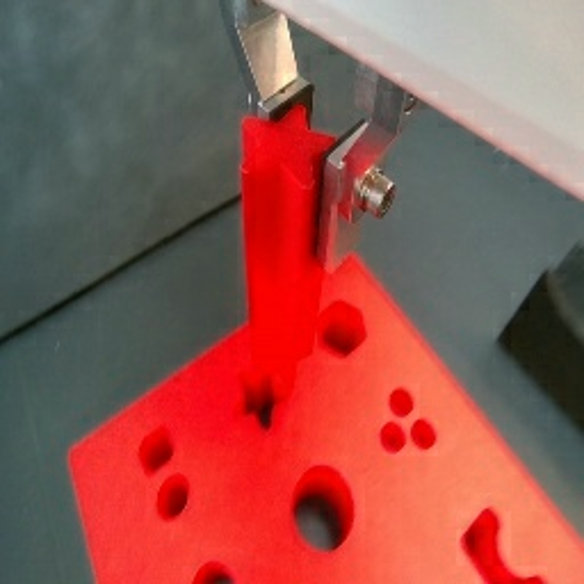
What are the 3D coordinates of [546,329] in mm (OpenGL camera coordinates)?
(204, -21, -277)

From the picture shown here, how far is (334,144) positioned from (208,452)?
163 mm

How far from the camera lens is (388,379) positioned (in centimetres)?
24.5

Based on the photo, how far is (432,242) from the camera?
37.4cm

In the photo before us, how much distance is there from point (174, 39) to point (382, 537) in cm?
36.4

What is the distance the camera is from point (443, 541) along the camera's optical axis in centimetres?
19.9

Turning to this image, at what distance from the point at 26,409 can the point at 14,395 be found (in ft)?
0.053

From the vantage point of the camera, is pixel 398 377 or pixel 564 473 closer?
pixel 398 377

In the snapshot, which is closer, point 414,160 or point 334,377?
point 334,377

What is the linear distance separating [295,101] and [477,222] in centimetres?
33.2

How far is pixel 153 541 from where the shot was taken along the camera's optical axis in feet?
0.646

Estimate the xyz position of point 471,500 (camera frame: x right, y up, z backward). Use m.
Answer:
(0.110, -0.091, -0.209)

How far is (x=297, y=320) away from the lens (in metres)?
0.153

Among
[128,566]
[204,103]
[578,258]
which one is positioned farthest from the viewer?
[204,103]

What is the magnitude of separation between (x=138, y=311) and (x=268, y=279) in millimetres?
226

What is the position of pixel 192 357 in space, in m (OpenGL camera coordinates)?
(-0.079, -0.040, -0.307)

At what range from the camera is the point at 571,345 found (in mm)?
263

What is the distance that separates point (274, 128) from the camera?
0.124 meters

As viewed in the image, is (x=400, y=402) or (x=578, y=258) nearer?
(x=400, y=402)

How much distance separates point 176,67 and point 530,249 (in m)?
0.389

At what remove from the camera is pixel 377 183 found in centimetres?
11.1

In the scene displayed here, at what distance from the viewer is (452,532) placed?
201 millimetres

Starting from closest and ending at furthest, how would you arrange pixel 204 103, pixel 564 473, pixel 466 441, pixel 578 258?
pixel 466 441
pixel 564 473
pixel 578 258
pixel 204 103
